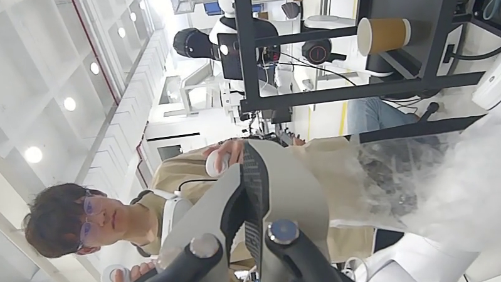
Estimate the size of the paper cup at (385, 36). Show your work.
True span: about 10.6 cm
Edge pixels: (357, 36), (410, 36)
Apparent span = 410 - 357 = 53 px
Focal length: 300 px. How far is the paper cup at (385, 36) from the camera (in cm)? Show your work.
Depth = focal length * true span / apparent span = 300 * 10.6 / 53 = 60.0 cm
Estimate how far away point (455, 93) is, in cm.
139.5
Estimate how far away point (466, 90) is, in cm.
130.5
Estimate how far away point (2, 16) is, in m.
2.91
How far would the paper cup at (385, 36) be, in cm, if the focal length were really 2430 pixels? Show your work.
Depth = focal length * true span / apparent span = 2430 * 10.6 / 53 = 486.0 cm
